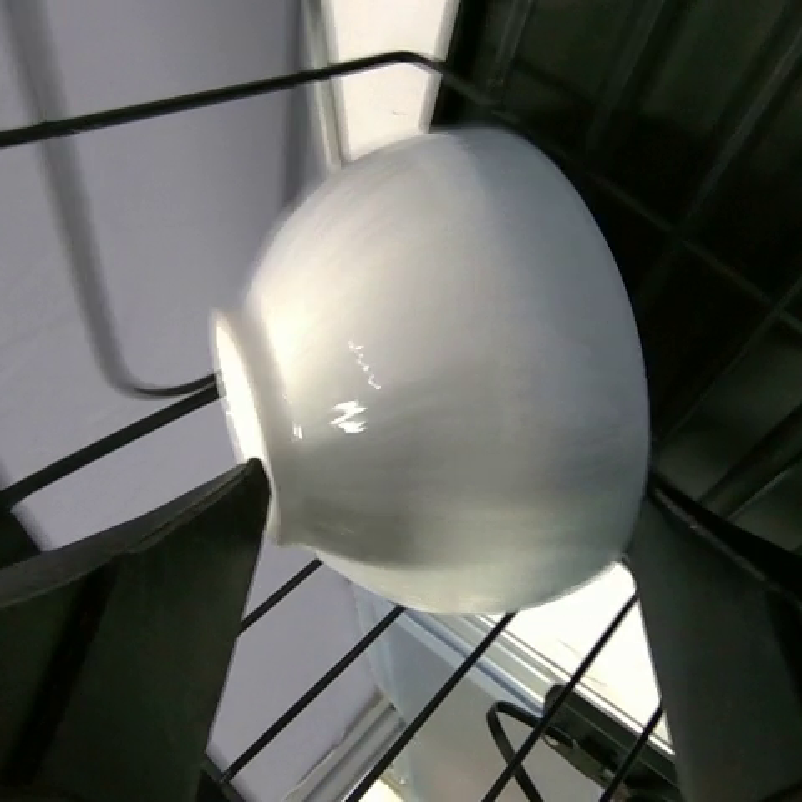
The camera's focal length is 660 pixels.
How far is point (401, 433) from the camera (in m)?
0.12
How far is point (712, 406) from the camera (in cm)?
18.9
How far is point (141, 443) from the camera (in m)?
0.33
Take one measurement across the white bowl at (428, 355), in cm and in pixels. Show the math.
True span ≈ 10.1 cm
Edge pixels: (357, 162), (514, 608)
Span in the image = √((514 − 357)² + (608 − 162)²) = 473 px
